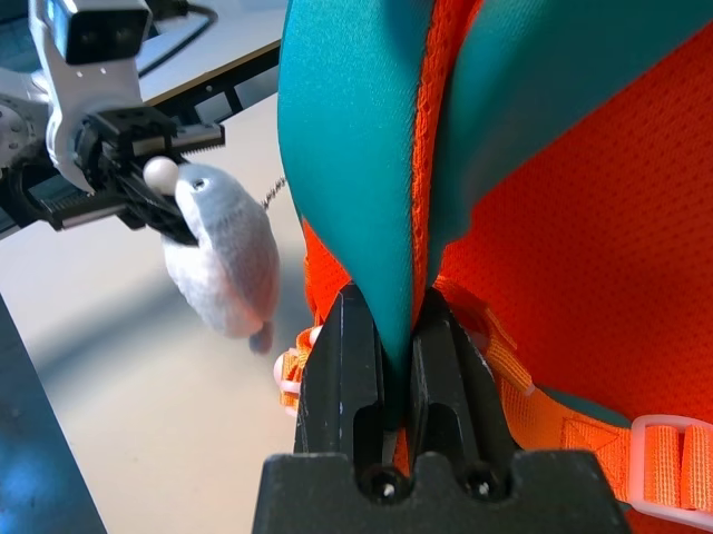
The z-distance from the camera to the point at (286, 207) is 503 millimeters.
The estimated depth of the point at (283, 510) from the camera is 56 millimeters.
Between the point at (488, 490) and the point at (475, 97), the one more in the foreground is the point at (488, 490).
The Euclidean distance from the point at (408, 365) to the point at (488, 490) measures 38 millimeters.
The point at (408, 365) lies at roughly 100 millimeters from the camera.
